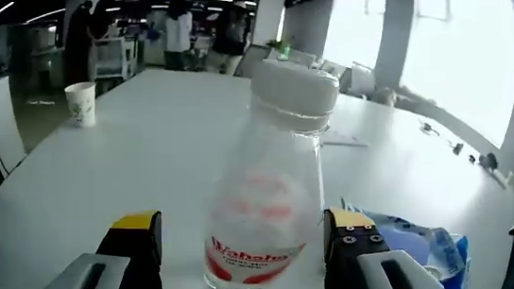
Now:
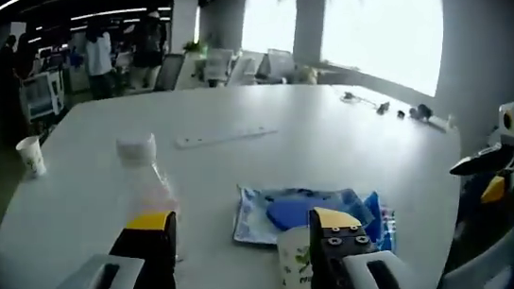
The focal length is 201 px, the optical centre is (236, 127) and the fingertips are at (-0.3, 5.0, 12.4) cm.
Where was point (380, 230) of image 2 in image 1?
[462, 280]
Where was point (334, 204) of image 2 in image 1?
[428, 241]
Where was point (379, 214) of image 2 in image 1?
[465, 263]
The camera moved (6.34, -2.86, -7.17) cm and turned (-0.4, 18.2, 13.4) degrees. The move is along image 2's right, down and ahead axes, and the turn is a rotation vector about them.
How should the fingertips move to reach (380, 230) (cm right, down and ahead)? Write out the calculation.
In image 1: (462, 280)
Lens distortion: too large to triangulate
Estimated depth: about 21.4 cm
Right of the camera: about 21.5 cm
Down from the camera: about 15.4 cm
Offset = (right, down, depth) - fingertips = (21.5, 15.4, 21.4) - (-0.3, 5.0, 12.4) = (21.8, 10.4, 9.0) cm
Between the fingers? no
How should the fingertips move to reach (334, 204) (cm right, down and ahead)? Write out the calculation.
In image 1: (428, 241)
Lens distortion: too large to triangulate
Estimated depth: about 29.6 cm
Right of the camera: about 16.7 cm
Down from the camera: about 13.1 cm
Offset = (right, down, depth) - fingertips = (16.7, 13.1, 29.6) - (-0.3, 5.0, 12.4) = (17.0, 8.1, 17.2) cm
Between the fingers? no
